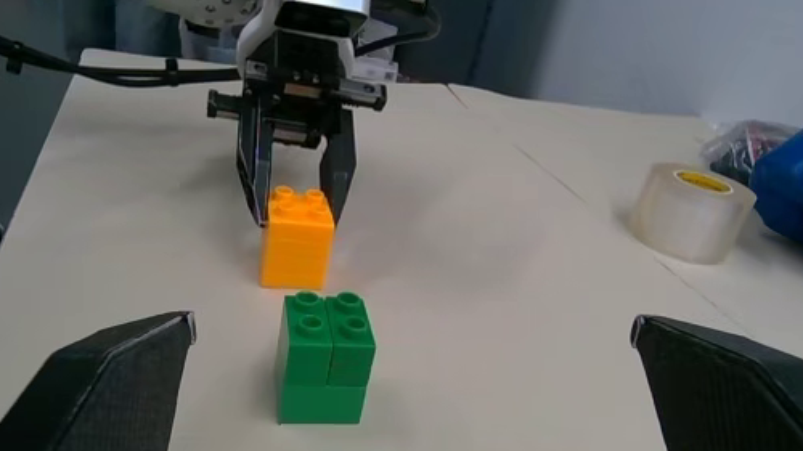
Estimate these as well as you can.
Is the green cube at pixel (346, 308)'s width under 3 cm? yes
